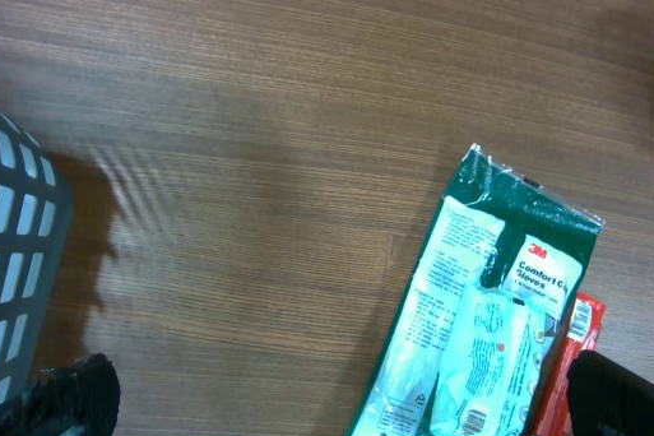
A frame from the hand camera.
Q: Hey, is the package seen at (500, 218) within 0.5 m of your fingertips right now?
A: yes
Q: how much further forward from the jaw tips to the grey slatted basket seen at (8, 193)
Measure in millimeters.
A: The axial distance from the jaws to the grey slatted basket seen at (8, 193) is 120 mm.
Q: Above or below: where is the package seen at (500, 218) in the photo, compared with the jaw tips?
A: The package seen at (500, 218) appears above the jaw tips in the photo.
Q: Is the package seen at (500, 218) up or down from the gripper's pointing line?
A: In the gripper's own frame, pointing straight at the package seen at (500, 218) requires the gripper to move down.
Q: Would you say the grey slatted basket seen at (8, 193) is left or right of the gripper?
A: To grasp the grey slatted basket seen at (8, 193), the jaws have to slide left.
